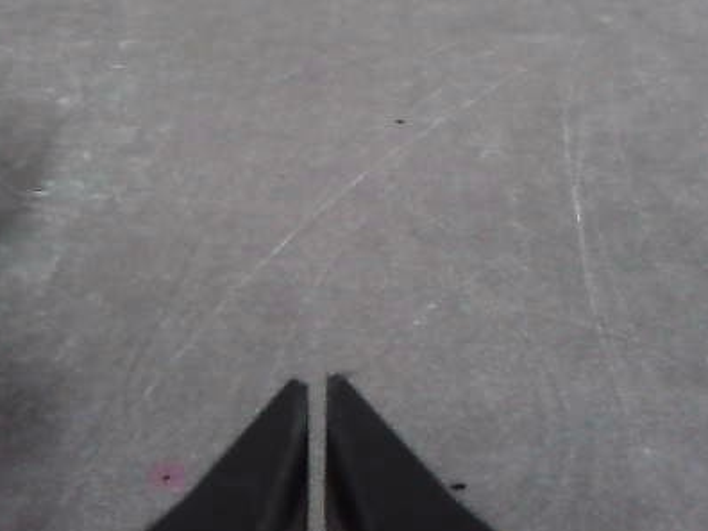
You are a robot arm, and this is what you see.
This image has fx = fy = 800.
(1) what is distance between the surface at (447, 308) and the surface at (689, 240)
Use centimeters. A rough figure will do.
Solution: 13 cm
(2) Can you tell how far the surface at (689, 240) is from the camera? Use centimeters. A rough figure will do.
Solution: 38 cm
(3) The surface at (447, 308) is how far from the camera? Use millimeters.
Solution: 325 mm
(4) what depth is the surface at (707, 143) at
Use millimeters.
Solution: 457 mm
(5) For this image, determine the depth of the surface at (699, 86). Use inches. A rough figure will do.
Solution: 20 in
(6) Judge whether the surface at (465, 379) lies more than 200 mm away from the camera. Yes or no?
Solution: yes
